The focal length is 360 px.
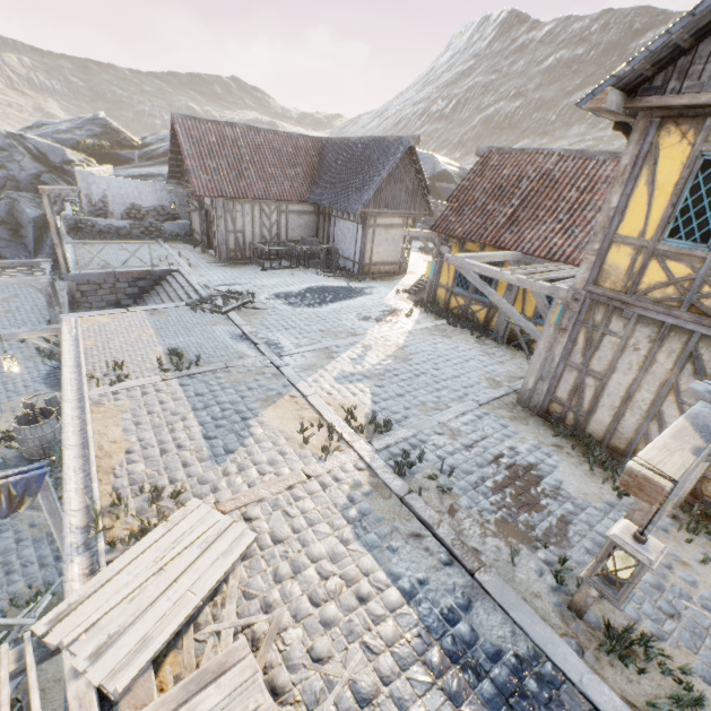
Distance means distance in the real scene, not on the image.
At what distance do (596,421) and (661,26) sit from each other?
116 meters

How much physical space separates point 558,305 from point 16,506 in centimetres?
1001

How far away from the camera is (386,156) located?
1585 centimetres

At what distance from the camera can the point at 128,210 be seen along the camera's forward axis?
19.8 meters

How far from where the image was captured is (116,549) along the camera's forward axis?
4601mm

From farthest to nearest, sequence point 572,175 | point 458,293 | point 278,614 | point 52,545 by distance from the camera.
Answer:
point 458,293 > point 572,175 > point 52,545 > point 278,614

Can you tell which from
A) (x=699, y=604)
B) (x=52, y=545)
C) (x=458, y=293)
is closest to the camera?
(x=699, y=604)

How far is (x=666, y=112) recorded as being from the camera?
5616 mm

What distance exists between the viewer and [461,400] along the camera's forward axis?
8.61 m

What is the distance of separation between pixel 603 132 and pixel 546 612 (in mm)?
94571

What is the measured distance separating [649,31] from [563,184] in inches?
4264

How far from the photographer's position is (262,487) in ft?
18.7

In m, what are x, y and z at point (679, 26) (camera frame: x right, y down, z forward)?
(4.22, -4.28, 4.73)

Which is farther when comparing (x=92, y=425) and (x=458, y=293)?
(x=458, y=293)

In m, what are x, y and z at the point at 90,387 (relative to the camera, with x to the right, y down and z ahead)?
(-5.61, 0.66, 7.65)

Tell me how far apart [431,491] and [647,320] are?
15.8 ft

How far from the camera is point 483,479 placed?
638cm

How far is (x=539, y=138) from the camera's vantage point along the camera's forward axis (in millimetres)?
78918

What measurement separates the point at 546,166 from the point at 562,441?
29.2 feet

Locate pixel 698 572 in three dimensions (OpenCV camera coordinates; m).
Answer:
(4.89, 3.10, 5.19)

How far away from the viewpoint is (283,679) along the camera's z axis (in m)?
3.63

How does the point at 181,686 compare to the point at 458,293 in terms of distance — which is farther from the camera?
the point at 458,293

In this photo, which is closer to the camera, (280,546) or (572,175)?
(280,546)
